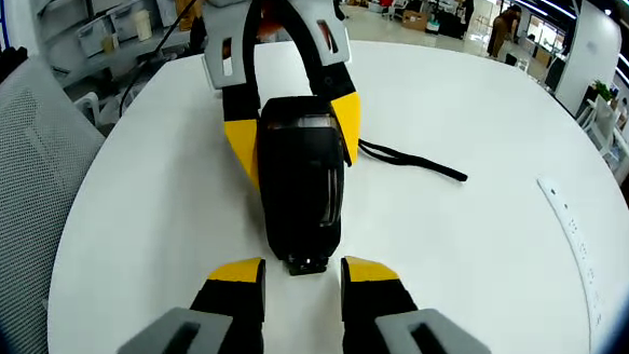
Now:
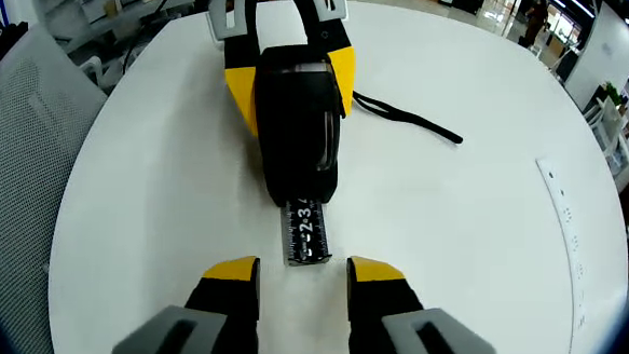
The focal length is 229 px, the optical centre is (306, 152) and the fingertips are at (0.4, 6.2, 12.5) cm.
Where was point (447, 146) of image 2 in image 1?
[452, 185]
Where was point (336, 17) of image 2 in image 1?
[339, 61]
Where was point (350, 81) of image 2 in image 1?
[355, 129]
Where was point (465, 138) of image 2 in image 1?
[469, 175]
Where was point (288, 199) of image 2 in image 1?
[290, 253]
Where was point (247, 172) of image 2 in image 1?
[249, 222]
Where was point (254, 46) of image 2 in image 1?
[254, 97]
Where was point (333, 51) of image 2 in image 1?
[337, 98]
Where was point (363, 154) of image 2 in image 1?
[367, 201]
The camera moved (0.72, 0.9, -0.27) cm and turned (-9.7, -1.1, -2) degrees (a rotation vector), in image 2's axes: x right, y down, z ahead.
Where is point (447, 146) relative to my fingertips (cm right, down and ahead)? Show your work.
In image 1: (452, 185)
Lens distortion: too large to triangulate
Depth by eye ≈ 18.7 cm
Right of the camera ≈ 13.4 cm
Down from the camera ≈ -0.6 cm
Offset = (right, down, depth) - fingertips = (13.4, -0.6, 18.7) - (0.4, 6.2, 12.5) = (13.0, -6.8, 6.2) cm
If I closed now, would that point be between the fingertips? no
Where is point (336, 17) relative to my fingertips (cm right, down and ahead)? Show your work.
In image 1: (339, 61)
Lens distortion: too large to triangulate
Depth by eye ≈ 13.4 cm
Right of the camera ≈ 2.0 cm
Down from the camera ≈ -9.1 cm
Offset = (right, down, depth) - fingertips = (2.0, -9.1, 13.4) - (0.4, 6.2, 12.5) = (1.6, -15.3, 0.9) cm
If I closed now, would that point be between the fingertips? no
